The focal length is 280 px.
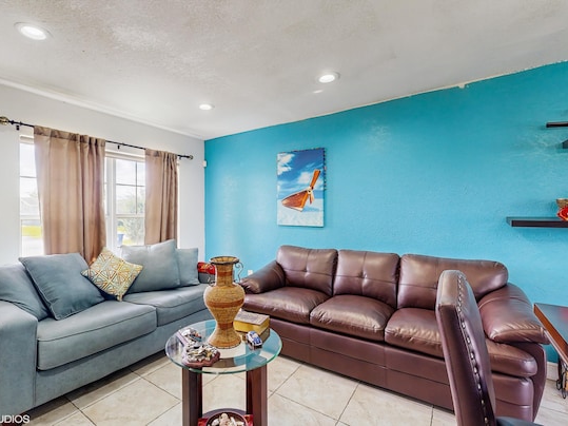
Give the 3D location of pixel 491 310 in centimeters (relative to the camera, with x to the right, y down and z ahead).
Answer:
(137, 64, 185)

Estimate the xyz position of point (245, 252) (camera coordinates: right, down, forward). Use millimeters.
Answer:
(-543, 549, 3874)

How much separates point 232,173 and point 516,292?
3329 mm

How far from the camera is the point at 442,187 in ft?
8.50

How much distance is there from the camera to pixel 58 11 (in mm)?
1535

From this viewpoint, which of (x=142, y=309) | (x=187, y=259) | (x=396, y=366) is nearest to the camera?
(x=396, y=366)

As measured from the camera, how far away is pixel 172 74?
2276 millimetres

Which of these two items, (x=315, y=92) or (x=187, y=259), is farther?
(x=187, y=259)

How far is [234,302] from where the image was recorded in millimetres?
1528

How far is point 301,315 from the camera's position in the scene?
2.33 metres

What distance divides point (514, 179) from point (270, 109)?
2.35 meters

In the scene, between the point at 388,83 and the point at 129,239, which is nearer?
the point at 388,83

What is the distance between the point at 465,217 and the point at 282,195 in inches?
76.3

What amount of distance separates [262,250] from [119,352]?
6.41ft

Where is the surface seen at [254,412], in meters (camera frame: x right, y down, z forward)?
(-0.15, 1.04, 1.46)

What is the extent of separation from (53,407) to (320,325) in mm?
1924

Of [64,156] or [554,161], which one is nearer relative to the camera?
[554,161]

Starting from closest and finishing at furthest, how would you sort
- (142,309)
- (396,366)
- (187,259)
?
(396,366), (142,309), (187,259)

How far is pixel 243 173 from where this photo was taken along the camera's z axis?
388 cm

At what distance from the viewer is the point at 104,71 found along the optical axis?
87.3 inches

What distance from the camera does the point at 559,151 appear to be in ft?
7.03

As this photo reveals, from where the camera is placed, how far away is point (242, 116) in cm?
329

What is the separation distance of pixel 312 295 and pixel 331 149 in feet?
5.36
